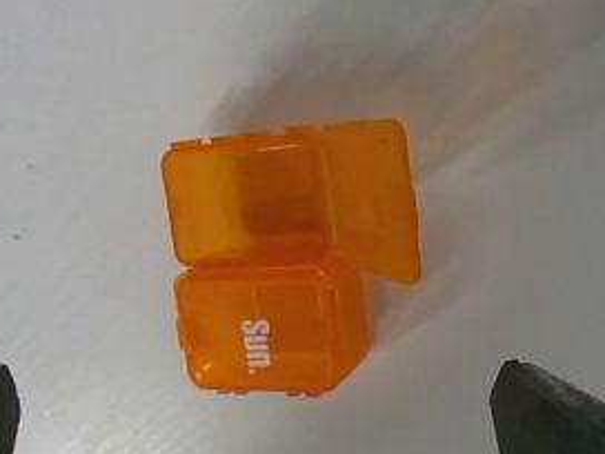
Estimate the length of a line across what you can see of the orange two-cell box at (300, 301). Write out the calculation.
True size ≈ 5.7 cm
Edges: (284, 133), (310, 394)
Size in pixels = √((310 - 284)² + (394 - 133)²) = 262 px
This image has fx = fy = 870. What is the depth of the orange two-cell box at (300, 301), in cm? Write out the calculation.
Distance from the camera = focal length · true size / size in pixels = 870 · 5.7 / 262 = 18.9 cm
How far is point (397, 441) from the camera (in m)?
0.207
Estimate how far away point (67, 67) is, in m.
0.228
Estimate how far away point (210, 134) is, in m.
0.213
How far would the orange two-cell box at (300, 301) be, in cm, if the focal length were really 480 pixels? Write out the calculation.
Distance from the camera = focal length · true size / size in pixels = 480 · 5.7 / 262 = 10.4 cm
